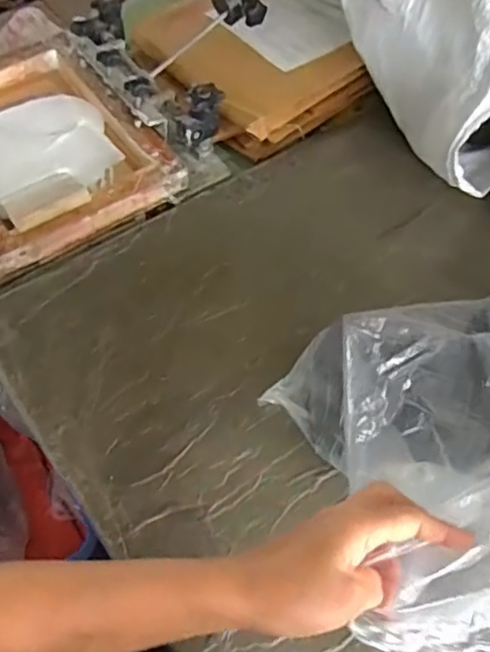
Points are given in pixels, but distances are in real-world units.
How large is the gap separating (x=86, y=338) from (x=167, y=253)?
0.154 meters

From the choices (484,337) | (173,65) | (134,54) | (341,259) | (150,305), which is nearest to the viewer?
(484,337)

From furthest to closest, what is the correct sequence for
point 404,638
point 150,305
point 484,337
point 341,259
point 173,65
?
point 173,65 > point 341,259 > point 150,305 > point 484,337 > point 404,638

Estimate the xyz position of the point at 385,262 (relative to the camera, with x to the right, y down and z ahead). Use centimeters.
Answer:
(17.9, -8.1, 76.0)

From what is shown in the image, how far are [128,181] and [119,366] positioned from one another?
0.836 feet

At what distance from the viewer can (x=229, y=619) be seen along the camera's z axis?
295mm

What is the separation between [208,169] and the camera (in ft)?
2.658

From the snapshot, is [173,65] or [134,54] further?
[134,54]

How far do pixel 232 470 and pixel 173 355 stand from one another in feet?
0.497

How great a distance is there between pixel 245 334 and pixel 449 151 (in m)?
0.339

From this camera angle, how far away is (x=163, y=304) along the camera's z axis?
0.678 meters

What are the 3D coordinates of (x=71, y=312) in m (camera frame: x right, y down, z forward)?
(-0.207, -0.015, 0.651)

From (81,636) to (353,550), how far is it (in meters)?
0.154

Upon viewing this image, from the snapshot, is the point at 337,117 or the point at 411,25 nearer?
the point at 411,25

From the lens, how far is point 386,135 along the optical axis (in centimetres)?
87.6

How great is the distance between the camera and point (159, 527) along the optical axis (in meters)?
0.543

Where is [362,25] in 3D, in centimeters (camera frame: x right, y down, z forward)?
(15.5, -40.4, 81.2)

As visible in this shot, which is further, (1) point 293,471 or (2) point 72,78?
(2) point 72,78

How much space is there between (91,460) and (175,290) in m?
0.234

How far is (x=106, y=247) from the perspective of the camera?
710 mm

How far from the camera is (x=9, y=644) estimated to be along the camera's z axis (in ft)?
0.874

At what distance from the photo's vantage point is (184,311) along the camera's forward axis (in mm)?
682

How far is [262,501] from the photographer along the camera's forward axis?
0.571 metres
